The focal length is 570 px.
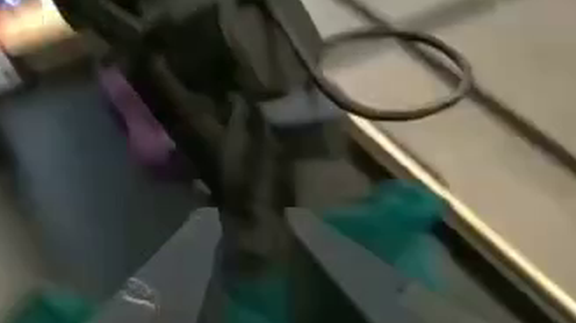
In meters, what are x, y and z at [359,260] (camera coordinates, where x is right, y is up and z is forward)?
(0.010, -0.014, 0.084)

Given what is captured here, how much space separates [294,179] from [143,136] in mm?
267

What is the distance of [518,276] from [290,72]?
342 millimetres

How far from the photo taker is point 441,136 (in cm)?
182.7

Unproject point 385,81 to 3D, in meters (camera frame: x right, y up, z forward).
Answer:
(0.319, 0.270, 1.970)

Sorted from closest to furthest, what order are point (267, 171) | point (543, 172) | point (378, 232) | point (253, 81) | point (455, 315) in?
point (455, 315) → point (253, 81) → point (267, 171) → point (378, 232) → point (543, 172)

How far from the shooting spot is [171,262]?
0.260 feet

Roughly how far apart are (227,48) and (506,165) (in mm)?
1601

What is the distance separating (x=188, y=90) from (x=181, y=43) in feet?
0.10

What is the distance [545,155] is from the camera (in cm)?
180.1

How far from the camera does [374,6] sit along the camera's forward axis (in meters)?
2.33

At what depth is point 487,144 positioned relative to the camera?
1.82 m

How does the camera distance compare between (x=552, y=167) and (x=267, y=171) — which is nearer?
(x=267, y=171)

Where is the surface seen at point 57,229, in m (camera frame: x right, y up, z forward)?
(-0.234, -0.069, 0.551)

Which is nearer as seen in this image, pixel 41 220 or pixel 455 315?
pixel 455 315

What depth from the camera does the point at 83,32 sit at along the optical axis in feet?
1.12

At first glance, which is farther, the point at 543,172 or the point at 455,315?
the point at 543,172

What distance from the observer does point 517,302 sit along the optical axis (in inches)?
20.88

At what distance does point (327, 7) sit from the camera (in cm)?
231.5

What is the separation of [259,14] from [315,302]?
9.47 inches

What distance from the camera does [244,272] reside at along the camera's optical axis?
1.117 ft

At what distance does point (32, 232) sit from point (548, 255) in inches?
53.69

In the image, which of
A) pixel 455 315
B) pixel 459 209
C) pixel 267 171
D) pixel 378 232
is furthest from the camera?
pixel 459 209
